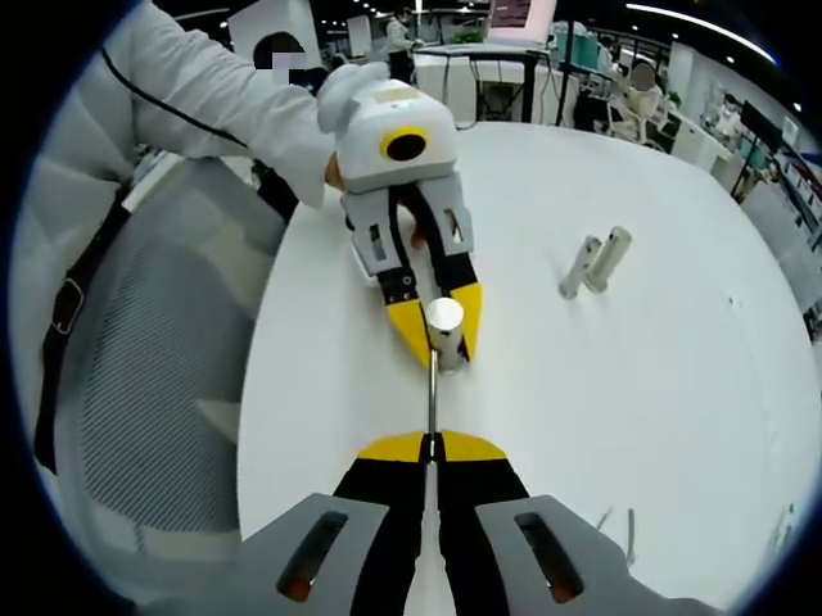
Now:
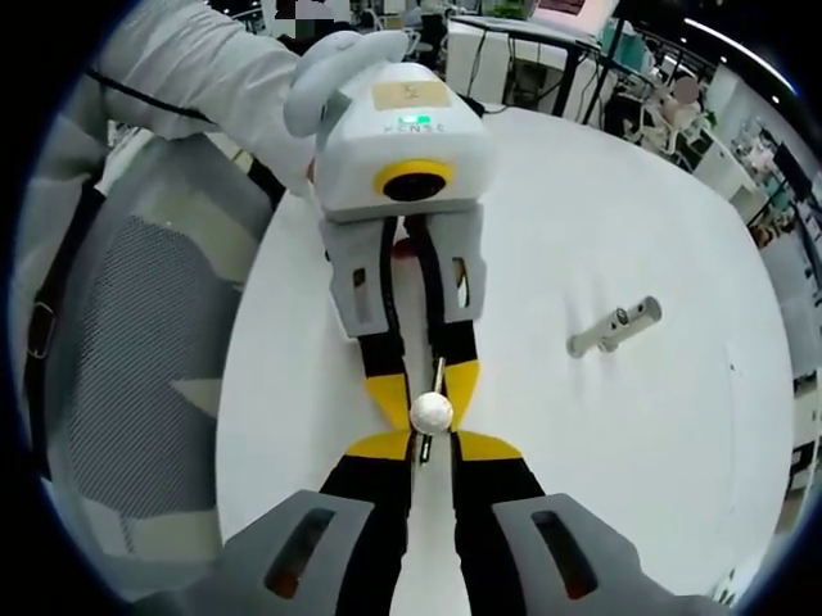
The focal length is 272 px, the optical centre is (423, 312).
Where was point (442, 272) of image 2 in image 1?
[437, 221]
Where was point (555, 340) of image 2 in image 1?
[547, 289]
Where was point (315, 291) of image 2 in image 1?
[333, 277]
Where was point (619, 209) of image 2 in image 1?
[588, 185]
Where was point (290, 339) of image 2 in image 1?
[314, 316]
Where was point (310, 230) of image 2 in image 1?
[324, 231]
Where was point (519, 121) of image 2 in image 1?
[490, 131]
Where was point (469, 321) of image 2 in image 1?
[465, 253]
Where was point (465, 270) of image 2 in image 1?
[455, 219]
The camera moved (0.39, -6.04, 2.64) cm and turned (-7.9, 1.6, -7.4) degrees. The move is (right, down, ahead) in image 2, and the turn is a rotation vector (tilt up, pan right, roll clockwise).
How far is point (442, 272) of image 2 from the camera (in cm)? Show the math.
Same point in image 1: (437, 221)
Lens distortion: small
With the camera's turn undone = (437, 221) rotated by (7.9, -1.6, 7.4) degrees = (445, 180)
Shift in y = 180 - 272 = -92 px
Pixels from centre = 180 - 312 = -132 px
Depth = (focal length * move down - pixels from centre * move ahead) / shift = (272 * (-6.04) - (-132) * 2.64) / (-92) = (-1642.88 - (-348.48)) / (-92) = -1294.4 / (-92) = 14.1 cm
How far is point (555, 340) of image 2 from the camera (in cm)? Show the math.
Same point in image 1: (547, 289)
Lens distortion: too large to triangulate
Estimated depth ≈ 19.4 cm
